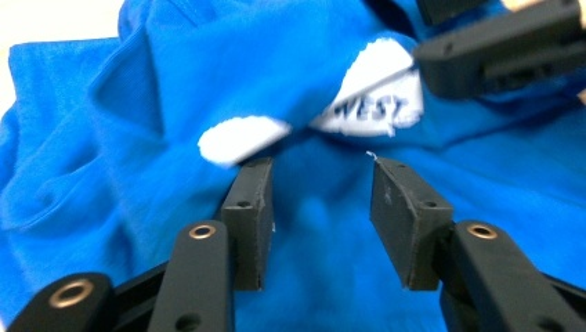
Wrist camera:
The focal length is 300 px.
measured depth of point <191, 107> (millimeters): 125
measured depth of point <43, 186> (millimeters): 108
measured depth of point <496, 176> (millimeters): 118
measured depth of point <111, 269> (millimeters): 93
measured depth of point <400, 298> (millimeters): 98
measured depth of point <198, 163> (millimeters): 93
